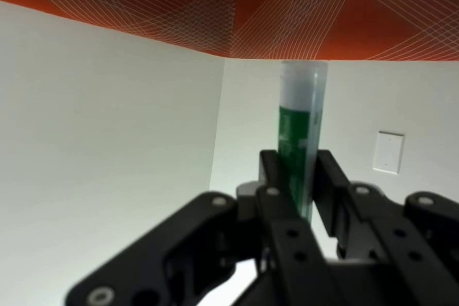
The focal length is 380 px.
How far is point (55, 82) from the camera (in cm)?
110.5
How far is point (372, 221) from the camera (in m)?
0.103
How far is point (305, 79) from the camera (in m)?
0.144
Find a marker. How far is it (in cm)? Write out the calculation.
Position in the image: (296, 124)
Opposite edges: (277, 138), (319, 141)
Size in pixels = √((319 − 277)² + (141 − 138)²) = 42 px
True size ≈ 1.7 cm
Depth = focal length × true size / size in pixels = 380 × 1.7 / 42 = 15.4 cm
